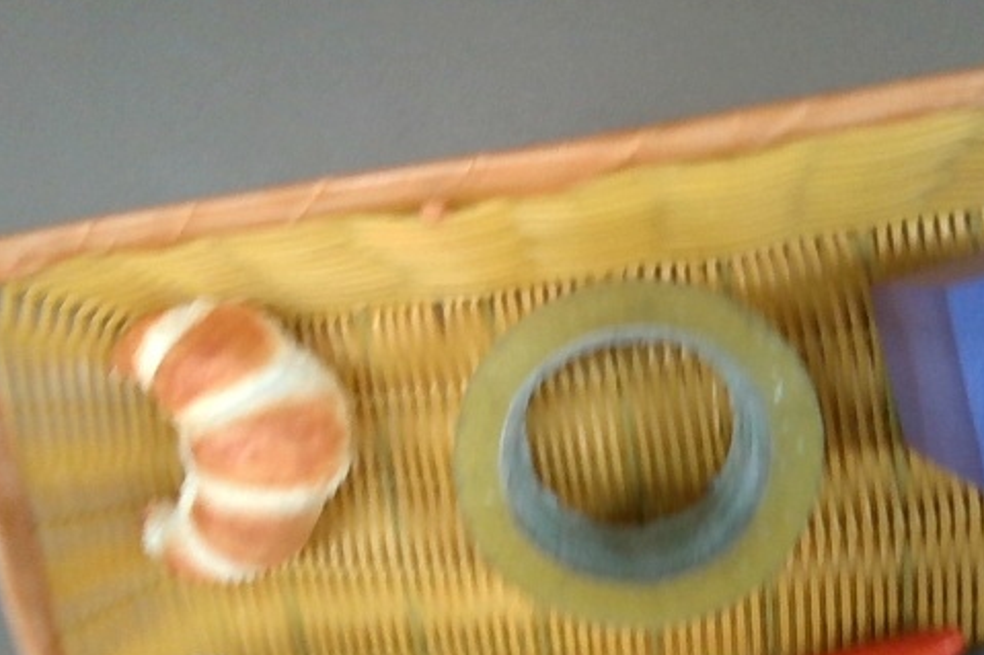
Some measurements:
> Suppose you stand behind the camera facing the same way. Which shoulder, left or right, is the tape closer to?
right
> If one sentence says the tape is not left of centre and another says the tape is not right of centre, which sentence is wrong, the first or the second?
the second
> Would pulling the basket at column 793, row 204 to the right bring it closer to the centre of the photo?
no
